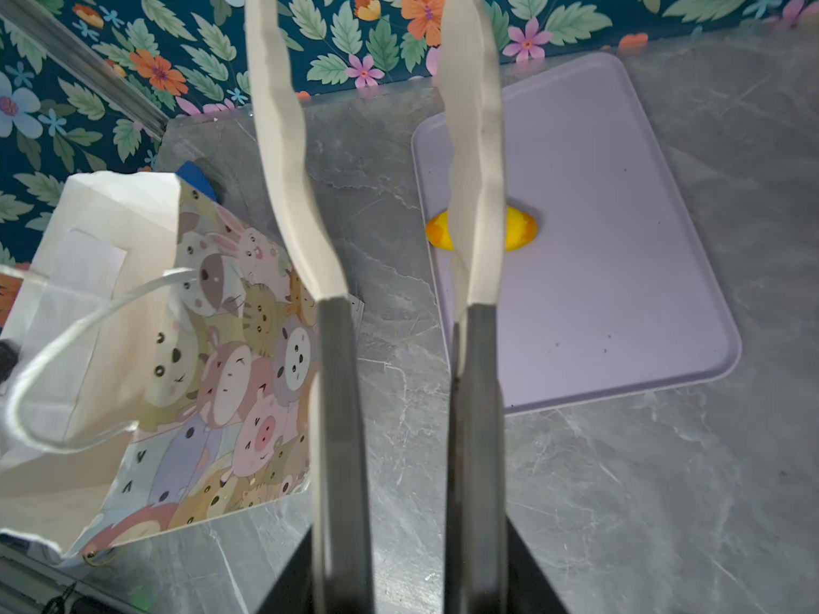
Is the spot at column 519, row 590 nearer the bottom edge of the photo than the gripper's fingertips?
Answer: yes
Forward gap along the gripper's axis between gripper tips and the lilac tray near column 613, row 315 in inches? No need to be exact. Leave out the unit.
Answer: 11
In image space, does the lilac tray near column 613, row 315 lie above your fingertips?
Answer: yes
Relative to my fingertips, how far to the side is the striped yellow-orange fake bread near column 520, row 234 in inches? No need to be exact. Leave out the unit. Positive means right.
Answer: 5
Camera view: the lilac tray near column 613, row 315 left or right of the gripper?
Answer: right
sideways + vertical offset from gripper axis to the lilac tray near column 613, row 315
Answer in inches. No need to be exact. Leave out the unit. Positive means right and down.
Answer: [8, 3]
